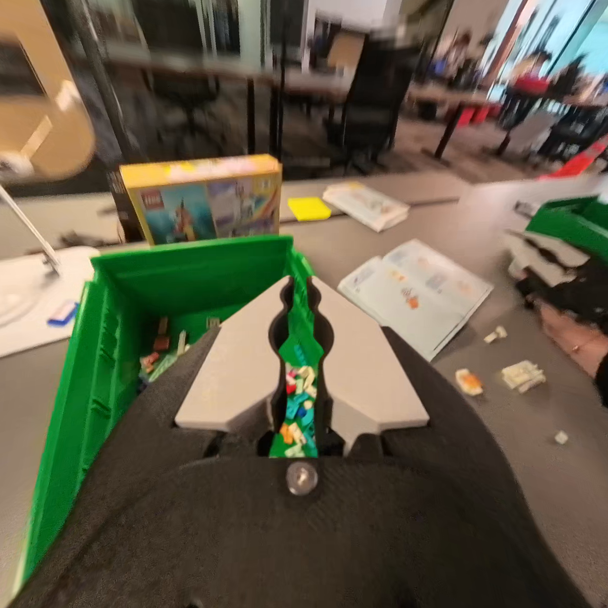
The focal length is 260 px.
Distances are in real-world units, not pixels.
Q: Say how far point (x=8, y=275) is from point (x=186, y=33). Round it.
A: ~305 centimetres
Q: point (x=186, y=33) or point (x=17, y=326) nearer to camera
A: It's point (x=17, y=326).
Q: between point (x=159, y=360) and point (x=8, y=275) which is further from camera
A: My answer is point (x=8, y=275).
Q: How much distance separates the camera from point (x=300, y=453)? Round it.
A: It's roughly 25 centimetres from the lens.
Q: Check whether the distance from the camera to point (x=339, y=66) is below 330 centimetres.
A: yes
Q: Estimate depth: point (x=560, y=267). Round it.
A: Approximately 35 centimetres.
